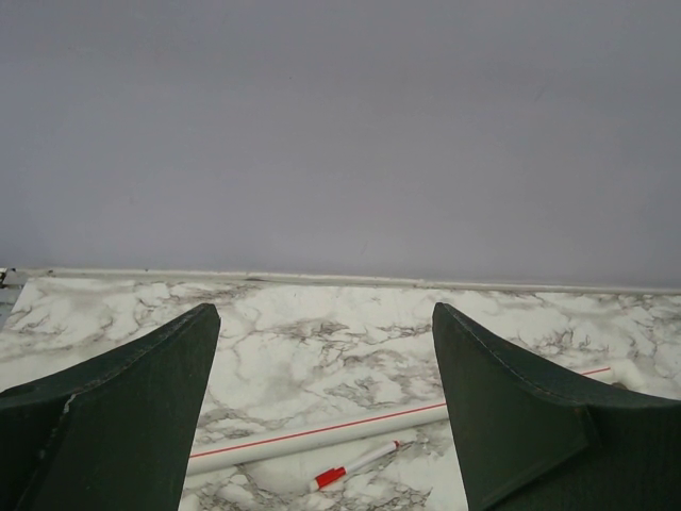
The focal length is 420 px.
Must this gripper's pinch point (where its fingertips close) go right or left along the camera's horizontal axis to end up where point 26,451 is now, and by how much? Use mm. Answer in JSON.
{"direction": "left", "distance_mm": 39}

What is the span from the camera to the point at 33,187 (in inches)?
18.92

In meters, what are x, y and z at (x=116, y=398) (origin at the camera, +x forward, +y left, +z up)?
(0.082, 0.045, -0.027)

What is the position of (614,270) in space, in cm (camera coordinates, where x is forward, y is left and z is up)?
(68.6, -45.0, -1.7)

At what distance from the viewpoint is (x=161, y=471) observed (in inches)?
4.03

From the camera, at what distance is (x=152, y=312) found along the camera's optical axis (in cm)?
55.5

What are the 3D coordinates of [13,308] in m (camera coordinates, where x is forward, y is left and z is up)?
(0.530, 0.426, -0.061)

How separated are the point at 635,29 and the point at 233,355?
553 mm

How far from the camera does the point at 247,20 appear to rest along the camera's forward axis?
1.175ft

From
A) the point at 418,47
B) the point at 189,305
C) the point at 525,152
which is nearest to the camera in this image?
the point at 418,47

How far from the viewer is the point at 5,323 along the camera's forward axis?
51.5 centimetres

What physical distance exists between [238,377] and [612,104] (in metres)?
0.53

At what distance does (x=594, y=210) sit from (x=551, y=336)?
19.6 centimetres

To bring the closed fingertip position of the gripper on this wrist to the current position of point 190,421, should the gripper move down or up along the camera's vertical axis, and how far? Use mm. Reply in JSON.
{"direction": "down", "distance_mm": 28}

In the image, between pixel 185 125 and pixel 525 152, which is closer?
pixel 185 125

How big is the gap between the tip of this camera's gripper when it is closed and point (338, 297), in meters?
0.47

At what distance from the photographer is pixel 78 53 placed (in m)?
0.37

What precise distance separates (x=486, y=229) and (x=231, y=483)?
45.0cm

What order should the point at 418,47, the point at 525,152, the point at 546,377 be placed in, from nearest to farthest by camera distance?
the point at 546,377, the point at 418,47, the point at 525,152

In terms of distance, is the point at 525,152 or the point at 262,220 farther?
the point at 262,220

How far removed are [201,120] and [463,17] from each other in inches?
10.64

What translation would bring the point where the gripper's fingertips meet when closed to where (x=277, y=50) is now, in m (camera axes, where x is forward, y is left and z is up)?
(0.230, 0.054, 0.211)

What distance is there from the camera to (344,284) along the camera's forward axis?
24.93 inches

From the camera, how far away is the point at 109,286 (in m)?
0.57

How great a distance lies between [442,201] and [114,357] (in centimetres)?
48.9

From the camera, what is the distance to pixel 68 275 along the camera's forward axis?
574 millimetres
